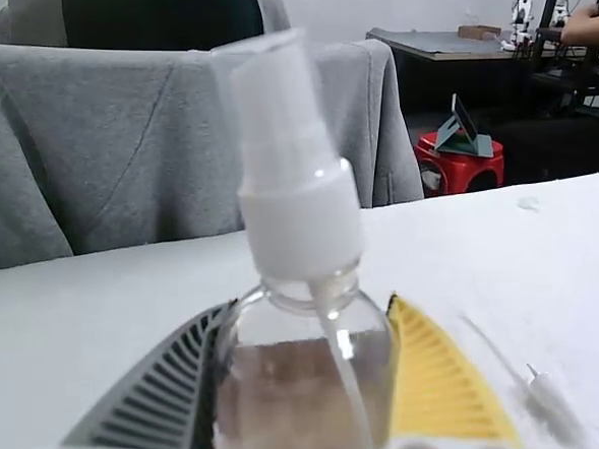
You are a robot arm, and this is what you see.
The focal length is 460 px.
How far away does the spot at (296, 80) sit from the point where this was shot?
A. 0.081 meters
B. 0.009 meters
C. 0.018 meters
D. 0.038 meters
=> A.
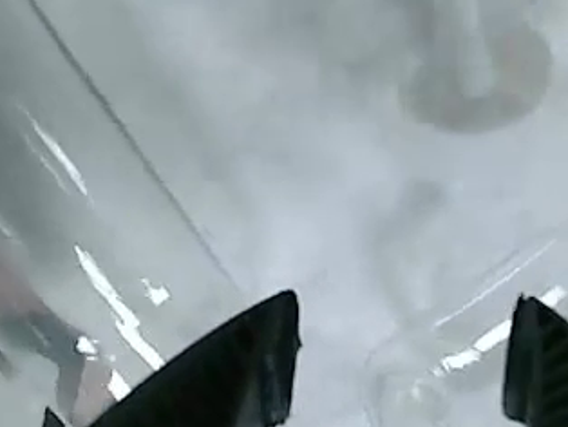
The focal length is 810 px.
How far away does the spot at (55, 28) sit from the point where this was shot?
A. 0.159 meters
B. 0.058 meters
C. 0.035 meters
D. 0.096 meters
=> A.
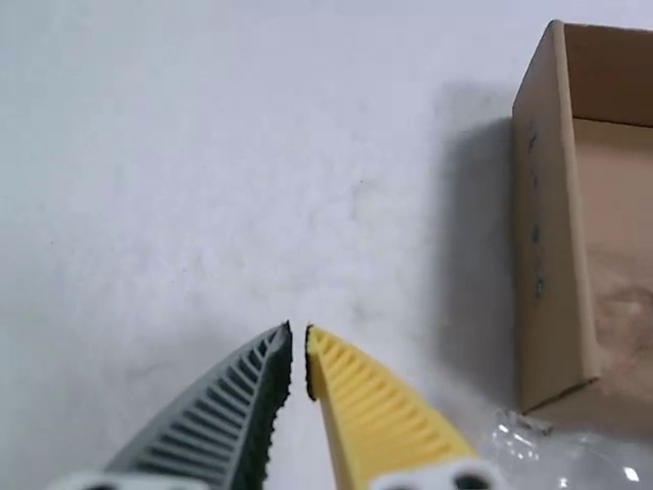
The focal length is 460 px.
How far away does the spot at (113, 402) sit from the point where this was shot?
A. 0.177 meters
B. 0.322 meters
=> A.
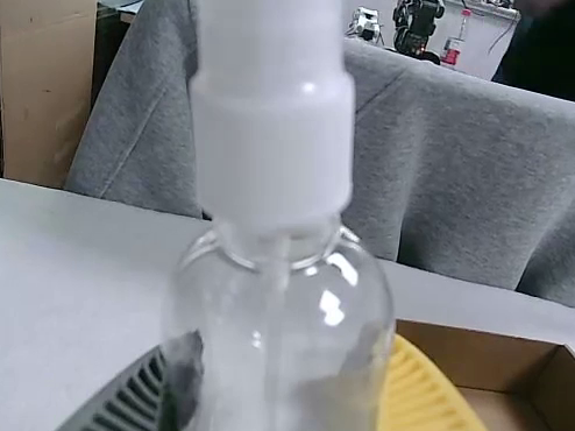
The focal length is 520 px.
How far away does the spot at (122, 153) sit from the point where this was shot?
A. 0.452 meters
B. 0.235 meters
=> A.
